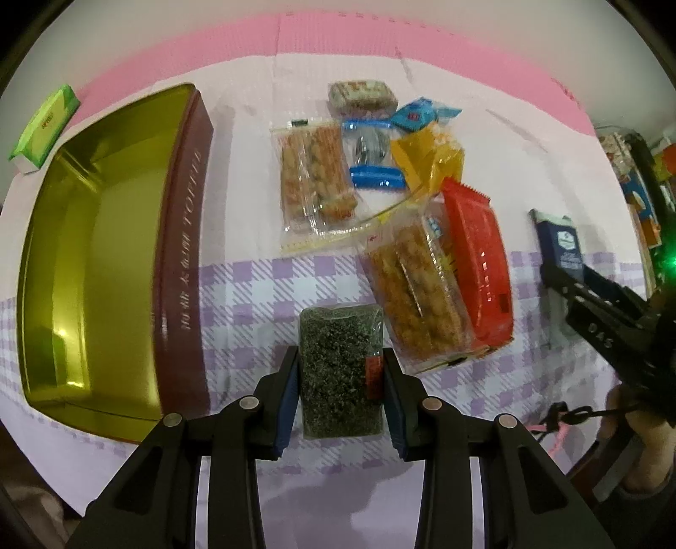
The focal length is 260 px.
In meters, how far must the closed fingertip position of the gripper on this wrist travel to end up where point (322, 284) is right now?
0.045

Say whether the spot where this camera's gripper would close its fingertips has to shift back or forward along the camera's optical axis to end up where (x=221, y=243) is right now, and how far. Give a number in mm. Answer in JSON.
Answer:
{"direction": "forward", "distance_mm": 24}

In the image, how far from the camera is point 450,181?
0.138 meters

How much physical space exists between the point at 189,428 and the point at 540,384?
0.235 m

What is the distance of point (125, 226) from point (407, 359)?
22.7 cm

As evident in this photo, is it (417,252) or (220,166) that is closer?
(417,252)

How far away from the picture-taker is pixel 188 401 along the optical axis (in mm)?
112

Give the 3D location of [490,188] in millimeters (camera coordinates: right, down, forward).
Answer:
(127, -82, 182)

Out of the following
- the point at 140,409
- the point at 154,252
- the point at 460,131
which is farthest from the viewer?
the point at 460,131

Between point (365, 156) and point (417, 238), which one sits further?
point (365, 156)

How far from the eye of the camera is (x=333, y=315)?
0.109m

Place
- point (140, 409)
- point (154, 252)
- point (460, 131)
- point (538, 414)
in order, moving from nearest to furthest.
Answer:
point (154, 252)
point (140, 409)
point (538, 414)
point (460, 131)

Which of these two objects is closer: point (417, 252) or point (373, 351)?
point (373, 351)

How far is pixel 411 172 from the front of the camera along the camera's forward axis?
6.49 inches

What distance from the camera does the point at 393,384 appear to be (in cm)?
8.9

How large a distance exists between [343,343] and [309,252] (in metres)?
0.072

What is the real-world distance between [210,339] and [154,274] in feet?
0.192

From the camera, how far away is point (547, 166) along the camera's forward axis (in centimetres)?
20.1

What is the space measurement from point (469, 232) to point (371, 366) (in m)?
0.089

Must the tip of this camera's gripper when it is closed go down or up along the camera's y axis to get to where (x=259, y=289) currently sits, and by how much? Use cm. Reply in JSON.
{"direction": "up", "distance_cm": 3.3}

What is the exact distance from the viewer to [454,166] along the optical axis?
5.89 inches

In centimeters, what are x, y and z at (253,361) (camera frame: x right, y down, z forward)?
(-5.1, 4.5, 14.4)

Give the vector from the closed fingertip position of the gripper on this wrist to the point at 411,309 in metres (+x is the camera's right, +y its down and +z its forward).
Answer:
(0.039, -0.022, 0.004)

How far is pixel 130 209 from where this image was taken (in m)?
0.153

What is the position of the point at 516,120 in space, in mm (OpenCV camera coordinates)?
(215, -202, 213)

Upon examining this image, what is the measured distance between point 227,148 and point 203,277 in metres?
0.104

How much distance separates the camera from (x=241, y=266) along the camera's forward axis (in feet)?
0.503
